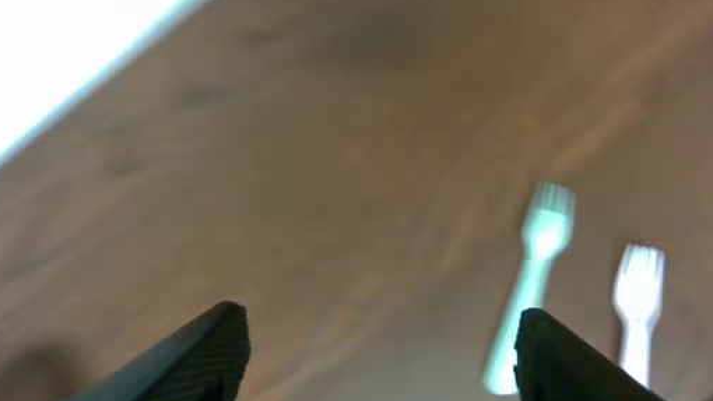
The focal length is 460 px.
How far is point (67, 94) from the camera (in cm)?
42.4
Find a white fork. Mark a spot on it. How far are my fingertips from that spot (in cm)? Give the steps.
Where the fingertips would meet: at (378, 340), depth ≈ 9.5 cm
White fork: at (636, 289), depth ≈ 32.9 cm
Ahead = object depth − fingertip depth = 32.9 − 9.5 = 23.4 cm
Right of the fingertips ≈ 18.9 cm
Down from the fingertips ≈ 5.0 cm
Distance = √(ahead² + right² + down²) = √(23.4² + 18.9² + 5.0²) = 30.5 cm
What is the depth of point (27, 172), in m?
0.433
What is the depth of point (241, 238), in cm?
38.6
